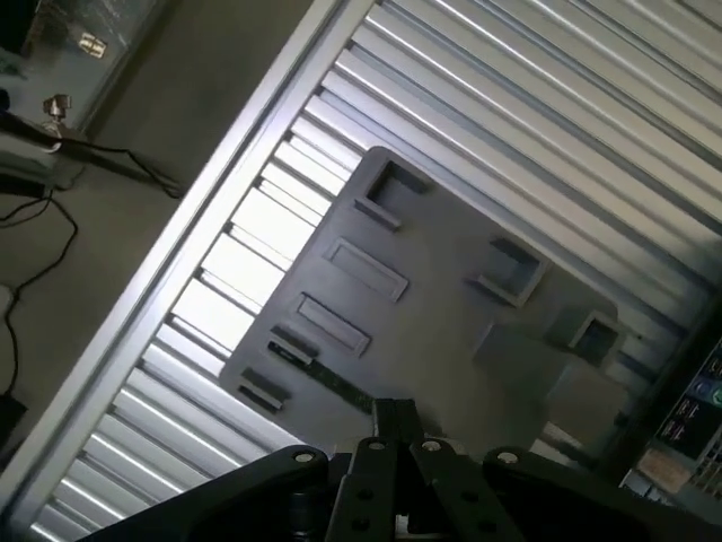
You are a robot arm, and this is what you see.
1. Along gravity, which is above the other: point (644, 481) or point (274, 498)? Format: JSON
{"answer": "point (274, 498)"}
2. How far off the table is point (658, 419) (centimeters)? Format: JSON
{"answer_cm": 1.7}
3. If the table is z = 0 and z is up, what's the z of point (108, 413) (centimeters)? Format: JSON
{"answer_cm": 0.0}
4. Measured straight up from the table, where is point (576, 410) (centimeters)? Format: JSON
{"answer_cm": 14.4}
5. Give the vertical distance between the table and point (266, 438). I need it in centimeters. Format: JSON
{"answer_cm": 0.0}
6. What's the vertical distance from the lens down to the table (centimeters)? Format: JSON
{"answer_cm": 32.5}
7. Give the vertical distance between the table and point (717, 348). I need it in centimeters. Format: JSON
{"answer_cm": 2.1}
